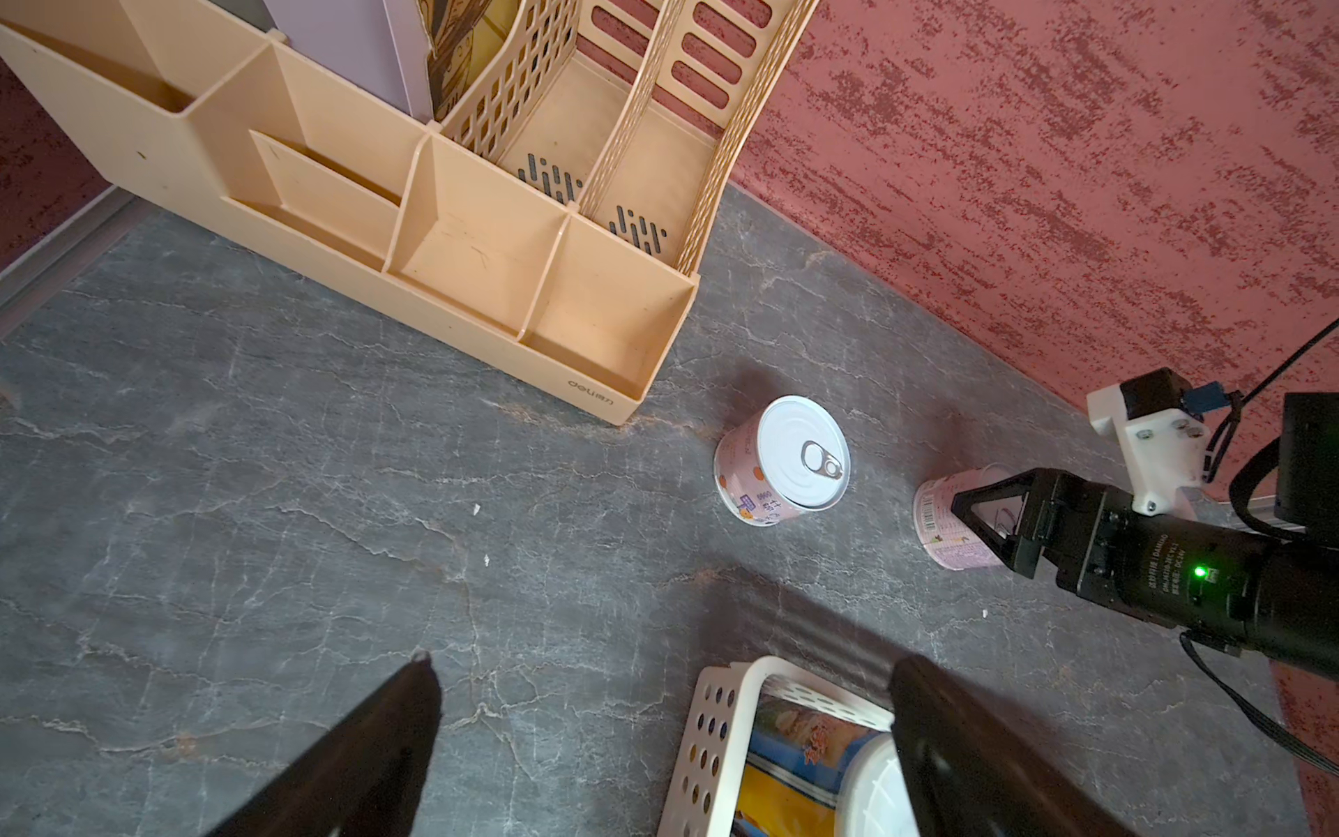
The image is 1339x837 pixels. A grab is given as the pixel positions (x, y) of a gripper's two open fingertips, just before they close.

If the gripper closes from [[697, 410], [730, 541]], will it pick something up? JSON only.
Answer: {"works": false, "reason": "misses"}

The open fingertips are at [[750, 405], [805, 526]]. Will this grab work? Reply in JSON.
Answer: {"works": true}

